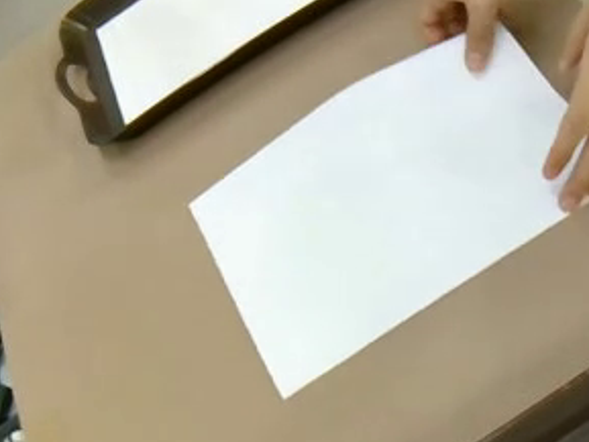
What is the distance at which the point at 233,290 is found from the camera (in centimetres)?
56.7

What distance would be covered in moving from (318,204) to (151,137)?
0.720ft

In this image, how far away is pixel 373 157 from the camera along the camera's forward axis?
578mm

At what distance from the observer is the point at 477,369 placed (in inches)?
17.74

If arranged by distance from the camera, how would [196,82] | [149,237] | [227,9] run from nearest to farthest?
[149,237] → [196,82] → [227,9]

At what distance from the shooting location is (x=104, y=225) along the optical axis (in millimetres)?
673

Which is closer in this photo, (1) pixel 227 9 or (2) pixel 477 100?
(2) pixel 477 100

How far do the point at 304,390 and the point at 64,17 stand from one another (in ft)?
1.989

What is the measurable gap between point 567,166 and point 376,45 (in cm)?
22.9

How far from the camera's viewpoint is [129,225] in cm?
65.9

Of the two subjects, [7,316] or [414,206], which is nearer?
[414,206]

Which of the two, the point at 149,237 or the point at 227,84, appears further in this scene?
the point at 227,84

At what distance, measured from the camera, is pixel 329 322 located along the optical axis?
516mm

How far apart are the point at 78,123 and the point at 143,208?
186 mm

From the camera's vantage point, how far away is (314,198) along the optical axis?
0.582 m

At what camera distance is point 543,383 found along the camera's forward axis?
427 millimetres

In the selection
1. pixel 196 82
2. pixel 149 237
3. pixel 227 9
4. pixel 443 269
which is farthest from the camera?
pixel 227 9

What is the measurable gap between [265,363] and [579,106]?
10.93 inches

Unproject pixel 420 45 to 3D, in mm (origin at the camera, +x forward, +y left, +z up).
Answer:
(630, -106, 155)

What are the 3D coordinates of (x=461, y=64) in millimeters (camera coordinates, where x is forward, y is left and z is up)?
(597, -135, 133)

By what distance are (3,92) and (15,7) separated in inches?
107.78

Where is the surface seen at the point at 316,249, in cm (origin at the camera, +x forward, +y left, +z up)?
(55.4, -1.7, -2.1)

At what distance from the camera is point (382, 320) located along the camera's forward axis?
1.635 ft
